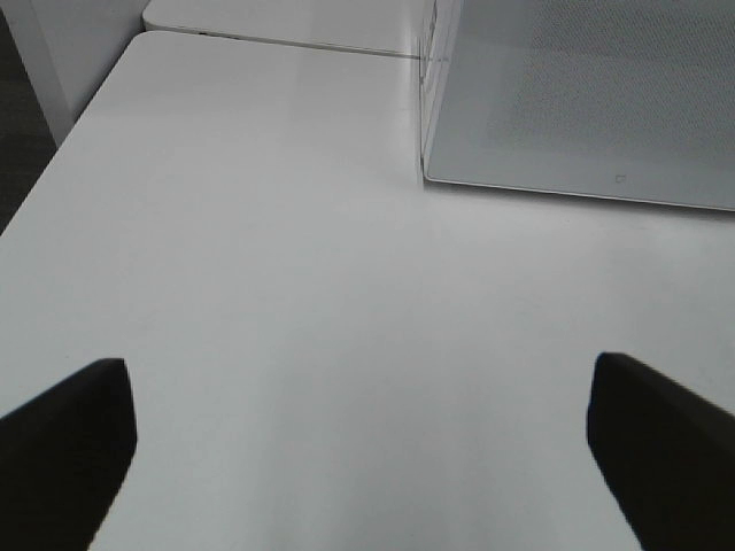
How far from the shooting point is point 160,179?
0.521m

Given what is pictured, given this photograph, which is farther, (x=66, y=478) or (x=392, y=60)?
(x=392, y=60)

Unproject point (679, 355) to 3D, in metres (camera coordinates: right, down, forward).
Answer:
(0.235, 0.078, 0.428)

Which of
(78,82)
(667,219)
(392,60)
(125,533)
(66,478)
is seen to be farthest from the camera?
(392,60)

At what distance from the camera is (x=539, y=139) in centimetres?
48.0

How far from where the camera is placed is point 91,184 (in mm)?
510

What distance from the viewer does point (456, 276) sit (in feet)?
1.528

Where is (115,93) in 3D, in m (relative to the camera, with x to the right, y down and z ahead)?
(-0.264, -0.166, 0.605)

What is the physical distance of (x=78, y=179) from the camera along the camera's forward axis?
20.18 inches

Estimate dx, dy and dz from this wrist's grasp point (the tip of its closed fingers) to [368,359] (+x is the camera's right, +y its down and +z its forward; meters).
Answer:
(0.002, 0.047, 0.287)

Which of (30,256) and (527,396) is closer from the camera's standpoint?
(527,396)

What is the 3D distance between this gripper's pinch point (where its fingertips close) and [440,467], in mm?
265

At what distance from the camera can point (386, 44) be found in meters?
0.709

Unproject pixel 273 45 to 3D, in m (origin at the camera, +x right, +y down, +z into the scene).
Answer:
(-0.111, -0.249, 0.690)

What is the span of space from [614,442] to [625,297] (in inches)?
15.13

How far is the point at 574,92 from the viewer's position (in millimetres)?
444

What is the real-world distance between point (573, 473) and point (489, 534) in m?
0.070

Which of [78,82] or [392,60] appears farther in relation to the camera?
[392,60]

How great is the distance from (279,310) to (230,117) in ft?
0.832

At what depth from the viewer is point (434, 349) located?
0.417m

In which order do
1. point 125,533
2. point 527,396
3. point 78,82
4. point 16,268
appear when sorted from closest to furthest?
1. point 125,533
2. point 527,396
3. point 16,268
4. point 78,82

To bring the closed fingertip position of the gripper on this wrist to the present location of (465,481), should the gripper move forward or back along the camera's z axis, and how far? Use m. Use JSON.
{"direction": "forward", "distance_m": 0.234}

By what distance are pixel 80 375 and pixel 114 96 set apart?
1.864ft

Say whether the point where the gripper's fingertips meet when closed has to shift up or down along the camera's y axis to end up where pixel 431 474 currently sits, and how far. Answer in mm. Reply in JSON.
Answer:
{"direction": "down", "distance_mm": 108}

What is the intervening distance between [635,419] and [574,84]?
1.269ft

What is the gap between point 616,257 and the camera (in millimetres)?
490

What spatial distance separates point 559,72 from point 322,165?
0.227m
